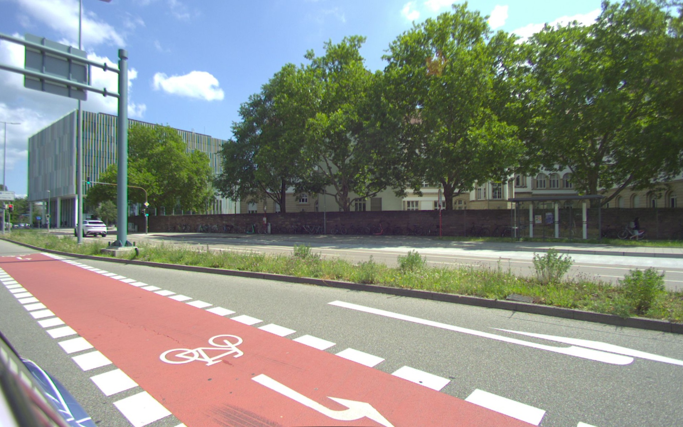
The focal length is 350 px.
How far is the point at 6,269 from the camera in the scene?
10875 mm

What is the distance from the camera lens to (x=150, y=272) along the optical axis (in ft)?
32.1

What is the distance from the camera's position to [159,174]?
51.5 meters

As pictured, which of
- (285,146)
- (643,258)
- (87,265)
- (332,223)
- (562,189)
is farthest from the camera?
(562,189)

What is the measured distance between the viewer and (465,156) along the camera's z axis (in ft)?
83.9

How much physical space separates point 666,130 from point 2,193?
193 feet

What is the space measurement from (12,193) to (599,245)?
53.9 metres

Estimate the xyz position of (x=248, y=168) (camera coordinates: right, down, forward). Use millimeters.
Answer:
(-8434, -4125, 34160)

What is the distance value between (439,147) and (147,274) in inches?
952

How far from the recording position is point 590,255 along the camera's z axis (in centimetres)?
1552

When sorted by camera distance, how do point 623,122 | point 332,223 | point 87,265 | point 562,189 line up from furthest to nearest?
point 562,189 → point 332,223 → point 623,122 → point 87,265

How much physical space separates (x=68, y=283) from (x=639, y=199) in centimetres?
6137

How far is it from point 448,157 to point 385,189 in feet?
42.3

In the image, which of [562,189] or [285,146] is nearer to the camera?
[285,146]

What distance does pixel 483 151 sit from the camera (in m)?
22.5

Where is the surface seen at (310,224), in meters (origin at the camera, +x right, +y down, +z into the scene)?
(-2.60, 1.20, 36.20)

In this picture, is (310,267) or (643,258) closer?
(310,267)

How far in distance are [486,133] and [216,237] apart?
27580mm

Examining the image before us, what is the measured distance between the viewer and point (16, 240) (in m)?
23.2

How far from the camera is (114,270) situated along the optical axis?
33.0 ft

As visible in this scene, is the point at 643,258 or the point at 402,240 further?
the point at 402,240

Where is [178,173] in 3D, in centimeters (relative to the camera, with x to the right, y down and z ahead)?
(-2219, -524, 4978)

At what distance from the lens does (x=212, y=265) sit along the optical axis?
949cm
